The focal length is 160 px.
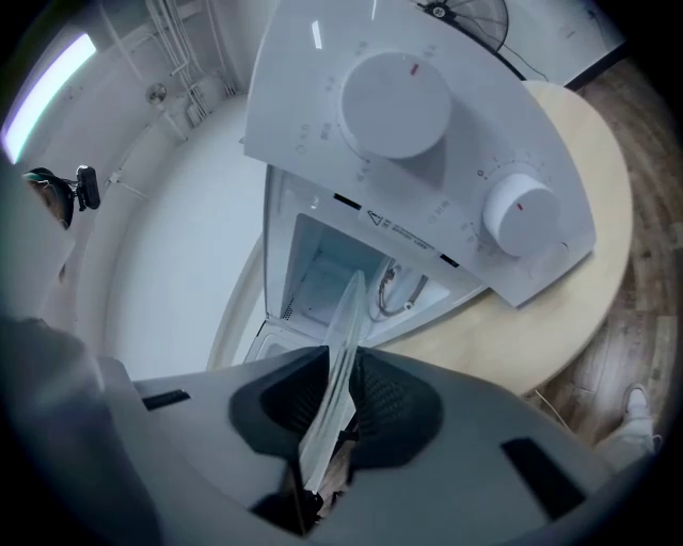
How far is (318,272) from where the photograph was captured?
474 mm

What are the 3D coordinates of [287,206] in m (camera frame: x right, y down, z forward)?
(-0.049, -0.057, 0.135)

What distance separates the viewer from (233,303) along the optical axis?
3.730ft

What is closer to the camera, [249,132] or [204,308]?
[249,132]

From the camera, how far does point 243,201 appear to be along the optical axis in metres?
1.128

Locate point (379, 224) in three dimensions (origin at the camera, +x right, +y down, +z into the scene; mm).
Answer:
(30, -37, 127)

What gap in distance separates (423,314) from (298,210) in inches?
7.89

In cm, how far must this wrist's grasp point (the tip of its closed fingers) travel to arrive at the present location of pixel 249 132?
14.6

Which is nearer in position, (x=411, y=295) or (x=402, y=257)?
(x=402, y=257)

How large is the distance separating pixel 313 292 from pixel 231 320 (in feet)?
3.916

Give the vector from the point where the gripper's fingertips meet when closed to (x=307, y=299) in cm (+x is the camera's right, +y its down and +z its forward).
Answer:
(-8.2, 2.1, 30.1)

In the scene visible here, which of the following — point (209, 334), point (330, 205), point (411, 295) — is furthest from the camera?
point (209, 334)

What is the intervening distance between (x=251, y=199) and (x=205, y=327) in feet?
3.553

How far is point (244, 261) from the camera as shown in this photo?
109.9 centimetres

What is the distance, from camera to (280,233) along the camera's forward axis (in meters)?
0.160

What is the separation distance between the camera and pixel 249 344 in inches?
46.61

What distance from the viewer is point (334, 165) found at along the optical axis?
78mm

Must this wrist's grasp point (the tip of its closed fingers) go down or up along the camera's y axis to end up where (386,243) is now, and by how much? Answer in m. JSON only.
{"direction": "up", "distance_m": 0.077}

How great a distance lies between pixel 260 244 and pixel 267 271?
1.158 meters

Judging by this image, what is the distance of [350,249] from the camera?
48.4 cm

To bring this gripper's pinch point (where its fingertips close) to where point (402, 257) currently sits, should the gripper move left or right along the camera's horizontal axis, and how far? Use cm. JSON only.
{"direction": "right", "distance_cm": 6.3}

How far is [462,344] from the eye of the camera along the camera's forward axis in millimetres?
160

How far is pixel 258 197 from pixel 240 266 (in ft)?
1.847

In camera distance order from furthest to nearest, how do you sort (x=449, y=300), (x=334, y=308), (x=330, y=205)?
1. (x=334, y=308)
2. (x=449, y=300)
3. (x=330, y=205)

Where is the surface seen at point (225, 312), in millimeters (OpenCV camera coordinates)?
(-898, 329, 1064)

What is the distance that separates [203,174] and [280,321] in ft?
5.518

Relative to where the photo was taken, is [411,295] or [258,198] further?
[258,198]
